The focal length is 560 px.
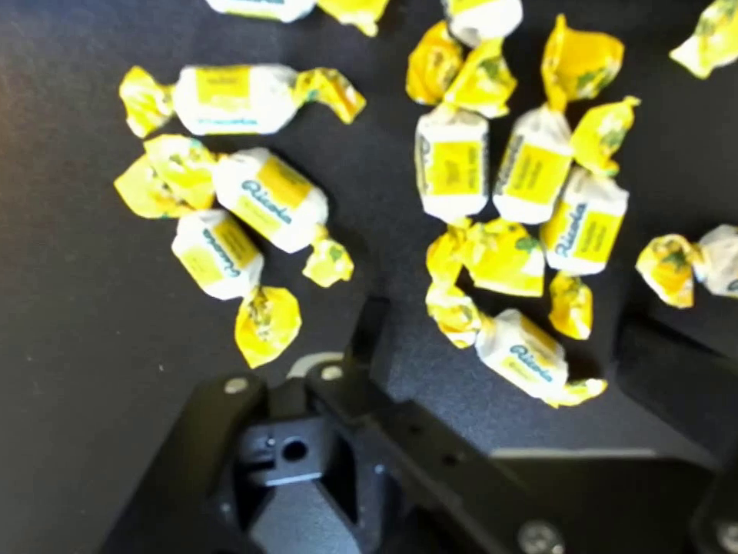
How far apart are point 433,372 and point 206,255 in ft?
0.237

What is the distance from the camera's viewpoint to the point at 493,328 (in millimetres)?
146

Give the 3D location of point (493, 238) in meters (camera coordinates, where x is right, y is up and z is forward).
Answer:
(0.030, 0.009, 0.134)

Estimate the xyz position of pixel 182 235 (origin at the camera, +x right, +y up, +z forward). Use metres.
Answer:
(-0.047, 0.010, 0.146)

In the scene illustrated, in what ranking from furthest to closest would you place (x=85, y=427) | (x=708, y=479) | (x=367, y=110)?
(x=85, y=427)
(x=367, y=110)
(x=708, y=479)

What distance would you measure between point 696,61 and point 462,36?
48mm

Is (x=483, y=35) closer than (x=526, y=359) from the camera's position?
Yes

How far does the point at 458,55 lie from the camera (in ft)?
0.395

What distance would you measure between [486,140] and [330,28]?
4.5 centimetres

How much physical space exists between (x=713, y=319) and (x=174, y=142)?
143 millimetres

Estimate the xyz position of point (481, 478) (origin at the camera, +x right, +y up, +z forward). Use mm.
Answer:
(16, -29, 79)

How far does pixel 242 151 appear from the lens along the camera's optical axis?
0.139 meters

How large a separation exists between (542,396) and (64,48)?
151mm

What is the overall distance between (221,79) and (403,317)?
0.253ft

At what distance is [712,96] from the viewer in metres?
0.121

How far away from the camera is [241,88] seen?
0.126m

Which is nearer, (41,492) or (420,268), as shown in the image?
(420,268)

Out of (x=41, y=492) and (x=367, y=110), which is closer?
(x=367, y=110)

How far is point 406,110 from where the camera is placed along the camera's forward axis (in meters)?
0.135

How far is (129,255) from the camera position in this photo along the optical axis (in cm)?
16.7

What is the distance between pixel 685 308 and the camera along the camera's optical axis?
0.142m

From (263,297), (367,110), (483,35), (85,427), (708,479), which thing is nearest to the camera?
(708,479)

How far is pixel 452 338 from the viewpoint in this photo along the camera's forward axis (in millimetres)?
156
